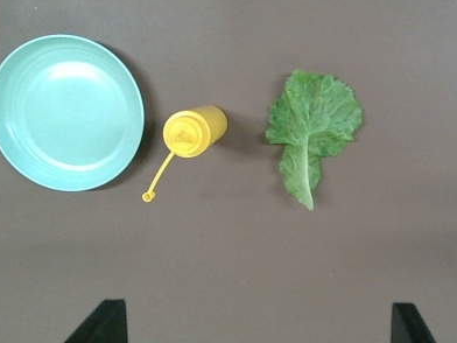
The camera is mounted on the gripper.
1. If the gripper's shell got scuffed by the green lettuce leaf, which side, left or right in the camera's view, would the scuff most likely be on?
Right
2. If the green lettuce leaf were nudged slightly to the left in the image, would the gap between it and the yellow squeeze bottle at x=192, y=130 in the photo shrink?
Yes
